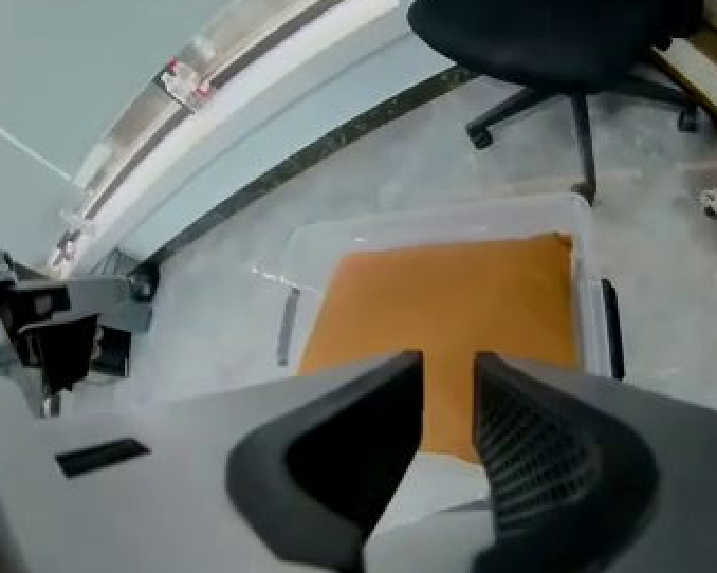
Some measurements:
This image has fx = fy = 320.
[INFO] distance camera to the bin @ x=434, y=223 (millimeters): 539
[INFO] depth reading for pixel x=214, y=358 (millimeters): 1245
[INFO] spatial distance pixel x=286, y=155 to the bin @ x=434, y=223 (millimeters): 823
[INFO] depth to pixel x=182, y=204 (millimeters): 1301
